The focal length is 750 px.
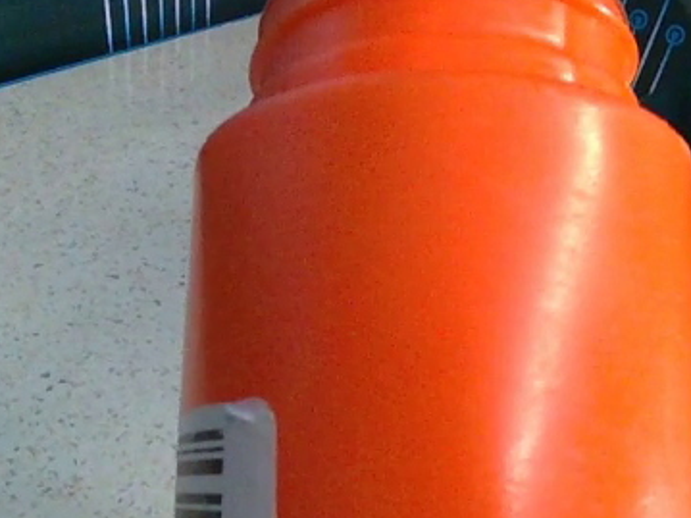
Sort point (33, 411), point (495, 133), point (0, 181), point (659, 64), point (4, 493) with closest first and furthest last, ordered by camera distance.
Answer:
point (495, 133)
point (4, 493)
point (33, 411)
point (0, 181)
point (659, 64)

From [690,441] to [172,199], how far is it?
0.470m

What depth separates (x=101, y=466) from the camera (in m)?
0.343

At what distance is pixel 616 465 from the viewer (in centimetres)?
5.6

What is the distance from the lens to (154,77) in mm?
634

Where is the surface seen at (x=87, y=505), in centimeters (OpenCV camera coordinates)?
(-10.8, 10.5, 32.7)

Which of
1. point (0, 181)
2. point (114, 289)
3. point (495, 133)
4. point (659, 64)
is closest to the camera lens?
point (495, 133)

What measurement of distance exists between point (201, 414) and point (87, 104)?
56.5 centimetres

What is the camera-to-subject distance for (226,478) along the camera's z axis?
6.0cm

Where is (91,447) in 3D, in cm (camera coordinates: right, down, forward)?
(-11.4, 8.6, 35.0)

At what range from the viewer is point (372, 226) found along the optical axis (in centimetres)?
5.8

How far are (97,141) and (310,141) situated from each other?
51.9 cm

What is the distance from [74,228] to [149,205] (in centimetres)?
4.9

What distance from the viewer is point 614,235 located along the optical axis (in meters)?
0.060

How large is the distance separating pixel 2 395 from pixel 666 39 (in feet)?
1.946

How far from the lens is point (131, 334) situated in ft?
1.339

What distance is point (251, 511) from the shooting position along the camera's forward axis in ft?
0.190

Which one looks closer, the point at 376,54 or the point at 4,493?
the point at 376,54

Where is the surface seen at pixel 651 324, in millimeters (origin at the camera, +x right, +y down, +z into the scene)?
(26, 5, 61)

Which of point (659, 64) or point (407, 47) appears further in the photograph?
point (659, 64)

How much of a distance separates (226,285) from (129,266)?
0.400 m

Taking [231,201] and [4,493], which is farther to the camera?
[4,493]

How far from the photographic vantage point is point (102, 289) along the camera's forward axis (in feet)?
1.417
